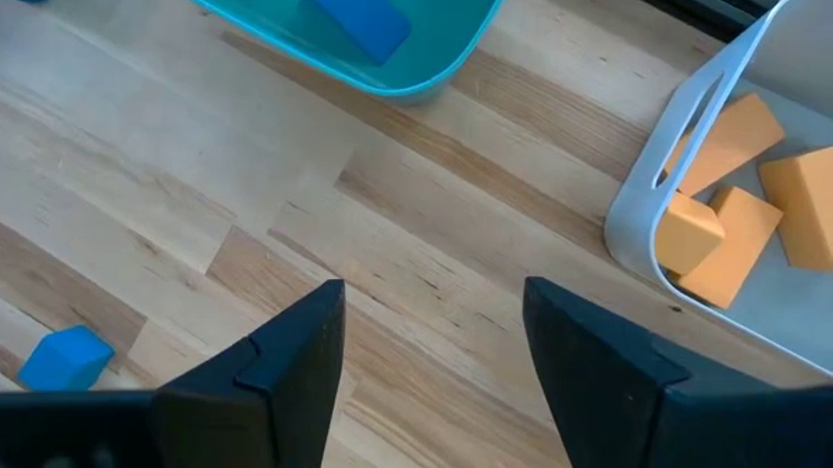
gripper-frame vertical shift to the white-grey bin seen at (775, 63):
up by 2.0 inches
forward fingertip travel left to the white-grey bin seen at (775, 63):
5.9 inches
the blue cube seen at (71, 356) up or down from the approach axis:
down
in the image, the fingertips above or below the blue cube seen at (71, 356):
above
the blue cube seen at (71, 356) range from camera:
10.5 inches
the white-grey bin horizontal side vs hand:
right
